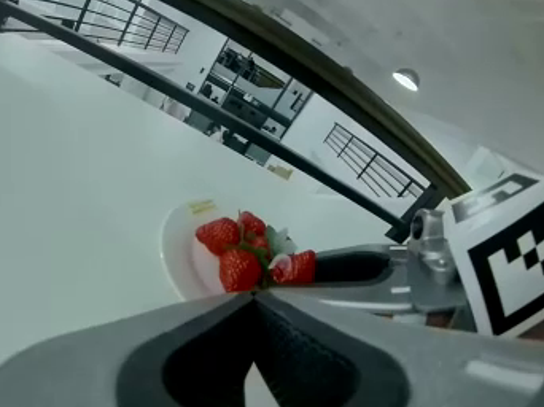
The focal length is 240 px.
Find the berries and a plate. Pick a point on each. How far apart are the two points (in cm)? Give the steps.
Berries: pixel (231, 239), depth ≈ 19.4 cm
Plate: pixel (183, 245), depth ≈ 19.0 cm
Offset in the image plane ≈ 4.0 cm
Depth offset = 19.4 − 19.0 = 0.4 cm
Total distance = √(offset in the image plane² + depth offset²) = √(4.0² + 0.4²) = 4.0 cm
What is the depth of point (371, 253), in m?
0.184
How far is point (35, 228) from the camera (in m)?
0.130
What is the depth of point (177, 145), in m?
0.348
